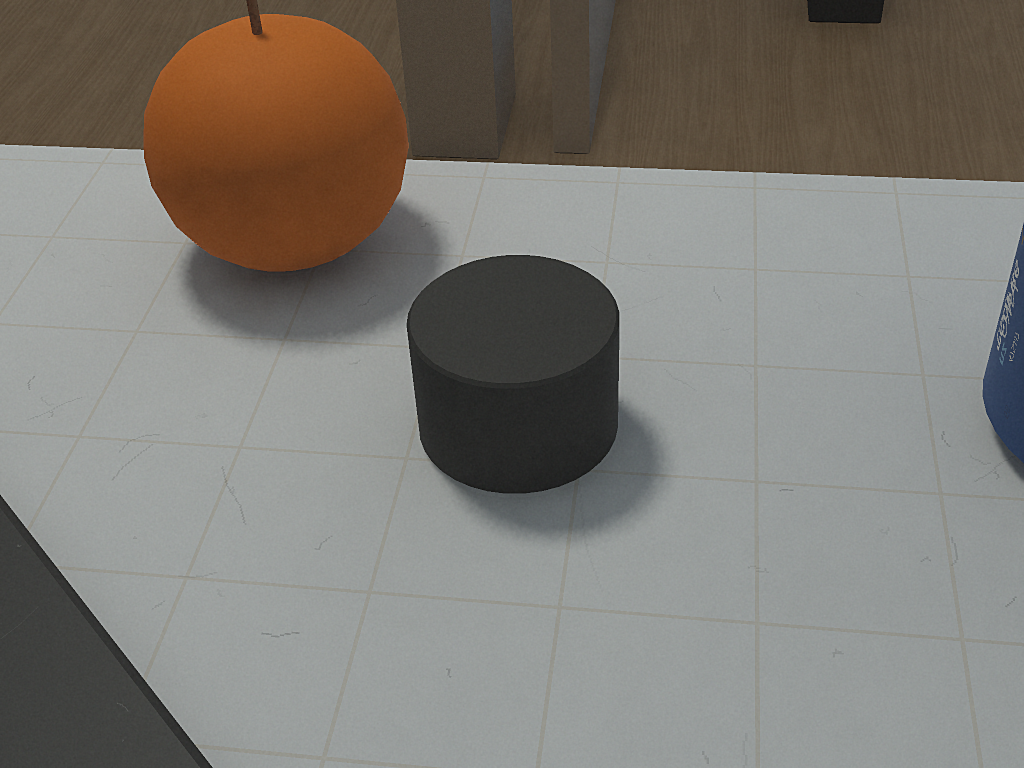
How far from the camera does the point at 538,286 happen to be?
287 mm

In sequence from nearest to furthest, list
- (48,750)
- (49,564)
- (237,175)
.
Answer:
(48,750), (49,564), (237,175)

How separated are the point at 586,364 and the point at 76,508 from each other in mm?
116

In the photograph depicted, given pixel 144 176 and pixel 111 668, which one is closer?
pixel 111 668

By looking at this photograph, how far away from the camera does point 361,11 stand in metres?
2.22

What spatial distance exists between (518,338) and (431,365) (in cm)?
1.9

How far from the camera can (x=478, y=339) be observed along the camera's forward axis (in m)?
0.27

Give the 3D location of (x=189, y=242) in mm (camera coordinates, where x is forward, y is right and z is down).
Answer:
(361, -88, -39)

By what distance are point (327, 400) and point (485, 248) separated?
0.228 feet

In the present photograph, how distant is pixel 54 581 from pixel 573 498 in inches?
4.18

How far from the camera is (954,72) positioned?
1983mm

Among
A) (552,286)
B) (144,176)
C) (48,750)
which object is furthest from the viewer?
(144,176)

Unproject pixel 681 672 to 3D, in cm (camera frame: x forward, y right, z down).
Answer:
(24.8, 3.2, 5.4)

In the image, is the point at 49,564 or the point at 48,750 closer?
the point at 48,750

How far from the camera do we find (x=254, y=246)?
1.055 feet

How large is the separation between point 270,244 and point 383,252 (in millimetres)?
41

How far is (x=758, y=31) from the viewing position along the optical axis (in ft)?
6.92

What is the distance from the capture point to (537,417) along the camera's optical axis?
26.9cm

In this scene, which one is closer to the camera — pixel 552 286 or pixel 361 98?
pixel 552 286

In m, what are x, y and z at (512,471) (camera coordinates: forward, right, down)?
(0.279, 0.000, 0.019)

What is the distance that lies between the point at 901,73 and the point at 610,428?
1.85 metres

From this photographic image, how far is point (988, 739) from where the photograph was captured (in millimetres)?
234

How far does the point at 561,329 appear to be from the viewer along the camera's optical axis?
0.28 metres
